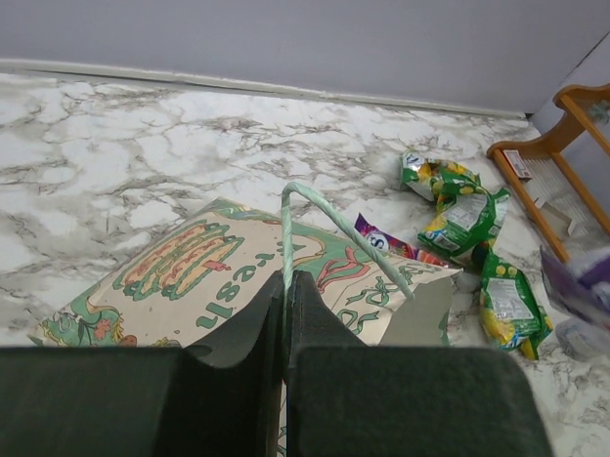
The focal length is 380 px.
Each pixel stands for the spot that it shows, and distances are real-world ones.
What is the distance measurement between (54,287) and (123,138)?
0.231 m

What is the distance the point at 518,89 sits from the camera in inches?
33.42

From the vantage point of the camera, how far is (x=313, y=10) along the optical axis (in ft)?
1.989

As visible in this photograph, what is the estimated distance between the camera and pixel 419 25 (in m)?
0.667

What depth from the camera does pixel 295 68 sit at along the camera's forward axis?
2.262 ft

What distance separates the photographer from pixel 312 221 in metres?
0.543

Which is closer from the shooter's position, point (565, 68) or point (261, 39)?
point (261, 39)

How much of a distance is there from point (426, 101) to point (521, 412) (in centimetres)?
87.3

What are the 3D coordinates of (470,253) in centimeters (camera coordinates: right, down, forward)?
(23.7, 3.6, 54.5)

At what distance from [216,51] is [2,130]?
1.066 feet

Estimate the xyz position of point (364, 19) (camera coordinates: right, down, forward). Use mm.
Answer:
(99, -350, 637)

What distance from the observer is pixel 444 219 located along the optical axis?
55.0 cm

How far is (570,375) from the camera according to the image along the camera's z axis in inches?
20.32

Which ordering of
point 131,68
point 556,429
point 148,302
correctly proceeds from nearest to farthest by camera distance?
1. point 148,302
2. point 556,429
3. point 131,68

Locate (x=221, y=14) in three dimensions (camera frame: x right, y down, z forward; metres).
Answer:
(-0.127, -0.326, 0.581)

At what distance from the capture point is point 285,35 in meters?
0.634

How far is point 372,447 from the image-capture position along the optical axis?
28mm

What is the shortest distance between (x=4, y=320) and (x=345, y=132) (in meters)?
0.542

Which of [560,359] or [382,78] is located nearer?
[560,359]

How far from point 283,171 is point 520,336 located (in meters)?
0.387

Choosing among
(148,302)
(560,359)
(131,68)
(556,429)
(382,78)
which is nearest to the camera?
(148,302)

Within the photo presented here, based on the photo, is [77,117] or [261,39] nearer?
[77,117]

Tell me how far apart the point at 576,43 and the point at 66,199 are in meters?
0.965
